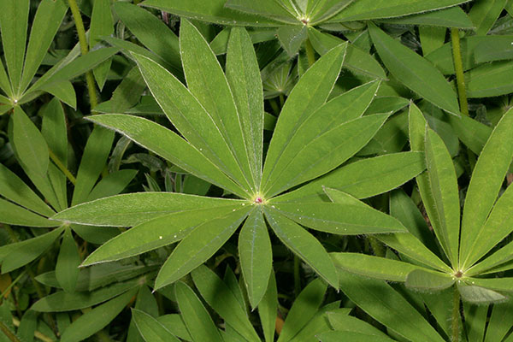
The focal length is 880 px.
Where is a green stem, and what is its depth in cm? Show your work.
Position in the image: (459, 71)
Edges: (453, 27), (465, 114)
Apparent size = √((465 − 453)² + (114 − 27)²) = 88 px
True size ≈ 3.8 cm
Depth = focal length × true size / apparent size = 880 × 3.8 / 88 = 38.0 cm
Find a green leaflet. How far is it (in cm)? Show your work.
Position in the image: (137, 208)
Edges: (53, 218), (243, 201)
Apparent size = √((243 − 53)² + (218 − 201)²) = 191 px
True size ≈ 6.8 cm
Depth = focal length × true size / apparent size = 880 × 6.8 / 191 = 31.3 cm
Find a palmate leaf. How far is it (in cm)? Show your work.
Position in the image: (241, 164)
Edges: (54, 218), (421, 154)
Apparent size = √((421 − 54)² + (218 − 154)²) = 373 px
True size ≈ 13.9 cm
Depth = focal length × true size / apparent size = 880 × 13.9 / 373 = 32.8 cm
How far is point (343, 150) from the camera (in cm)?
32.6
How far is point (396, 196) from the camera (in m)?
0.36
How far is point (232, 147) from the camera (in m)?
0.34
